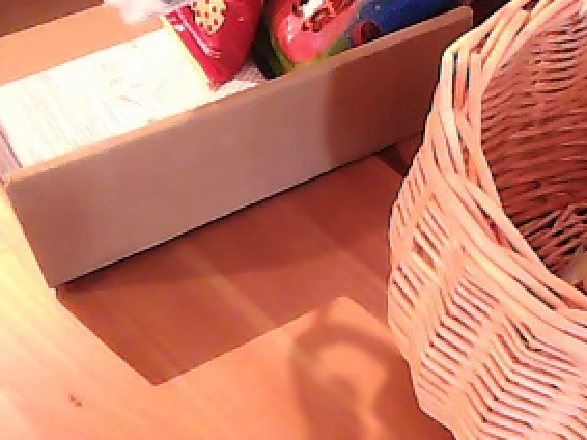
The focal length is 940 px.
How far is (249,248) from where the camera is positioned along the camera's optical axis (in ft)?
1.34

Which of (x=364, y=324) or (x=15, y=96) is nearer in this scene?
(x=364, y=324)

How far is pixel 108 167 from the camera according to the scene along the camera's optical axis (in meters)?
0.35

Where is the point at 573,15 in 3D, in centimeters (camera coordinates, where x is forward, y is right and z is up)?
(31.9, 9.6, 7.1)

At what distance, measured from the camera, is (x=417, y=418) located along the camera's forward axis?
1.166 ft

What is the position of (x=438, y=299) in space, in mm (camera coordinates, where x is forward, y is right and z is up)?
(285, 44, -24)

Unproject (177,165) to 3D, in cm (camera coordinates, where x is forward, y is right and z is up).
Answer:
(36.6, -4.3, 2.0)

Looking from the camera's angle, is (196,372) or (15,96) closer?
(196,372)

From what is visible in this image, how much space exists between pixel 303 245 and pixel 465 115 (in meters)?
0.14

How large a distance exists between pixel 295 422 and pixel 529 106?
150mm

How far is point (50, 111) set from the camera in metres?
0.46

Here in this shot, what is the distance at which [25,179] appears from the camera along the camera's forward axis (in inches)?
13.17

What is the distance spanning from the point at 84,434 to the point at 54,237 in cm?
7.4

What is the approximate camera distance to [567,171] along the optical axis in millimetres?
392

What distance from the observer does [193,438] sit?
0.36 m

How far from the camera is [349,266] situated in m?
0.40

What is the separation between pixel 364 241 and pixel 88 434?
0.446ft

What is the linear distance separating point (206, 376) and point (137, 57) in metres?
0.18

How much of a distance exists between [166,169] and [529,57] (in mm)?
141

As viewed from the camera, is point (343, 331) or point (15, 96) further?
point (15, 96)

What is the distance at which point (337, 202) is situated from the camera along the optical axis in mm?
421
